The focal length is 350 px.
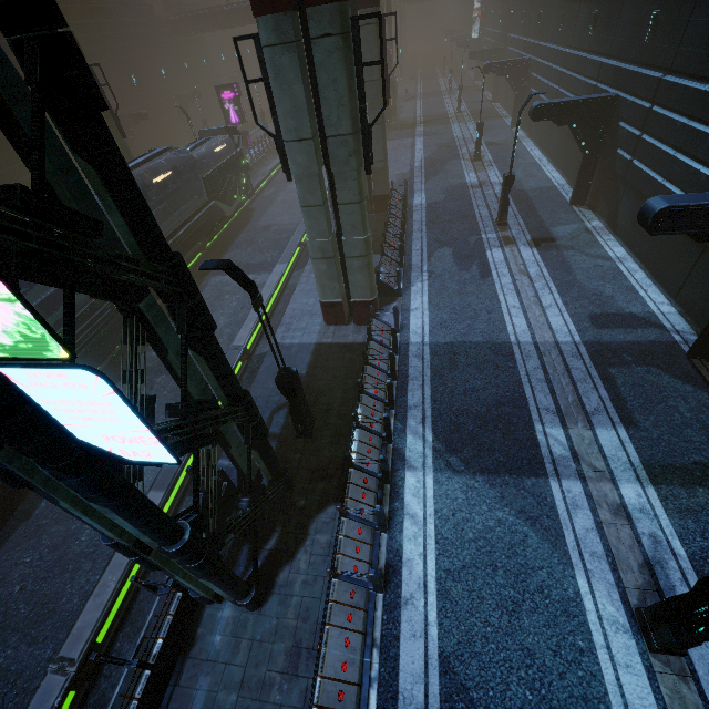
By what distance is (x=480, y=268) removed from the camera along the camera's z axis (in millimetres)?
16000

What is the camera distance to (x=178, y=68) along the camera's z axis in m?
45.8

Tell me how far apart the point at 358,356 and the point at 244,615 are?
8.02 meters

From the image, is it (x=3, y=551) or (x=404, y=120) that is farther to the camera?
(x=404, y=120)

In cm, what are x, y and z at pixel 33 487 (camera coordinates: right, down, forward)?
(-367, 153, 405)

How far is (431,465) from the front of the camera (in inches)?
370

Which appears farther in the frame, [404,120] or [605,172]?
[404,120]

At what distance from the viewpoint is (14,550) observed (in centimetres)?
1027

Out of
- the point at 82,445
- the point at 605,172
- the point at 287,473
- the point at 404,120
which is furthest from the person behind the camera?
the point at 404,120

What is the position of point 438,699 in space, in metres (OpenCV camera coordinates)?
(1.46, 6.04, 6.21)

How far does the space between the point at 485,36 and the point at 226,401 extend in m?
64.0

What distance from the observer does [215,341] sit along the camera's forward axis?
5957 mm

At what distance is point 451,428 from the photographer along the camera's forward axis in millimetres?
10156

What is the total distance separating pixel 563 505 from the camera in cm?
827

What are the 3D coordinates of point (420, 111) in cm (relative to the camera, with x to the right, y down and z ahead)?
(791, -2920, 4256)

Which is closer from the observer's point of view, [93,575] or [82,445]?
[82,445]

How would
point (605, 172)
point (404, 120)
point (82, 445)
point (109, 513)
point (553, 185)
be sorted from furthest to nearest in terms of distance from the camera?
1. point (404, 120)
2. point (553, 185)
3. point (605, 172)
4. point (109, 513)
5. point (82, 445)

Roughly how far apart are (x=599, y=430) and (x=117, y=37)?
53399mm

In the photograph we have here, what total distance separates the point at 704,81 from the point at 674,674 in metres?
16.6

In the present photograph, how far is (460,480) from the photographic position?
29.6 ft

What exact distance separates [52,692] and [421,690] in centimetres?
745

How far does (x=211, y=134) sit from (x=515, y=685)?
30451mm

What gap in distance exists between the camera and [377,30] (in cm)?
1602
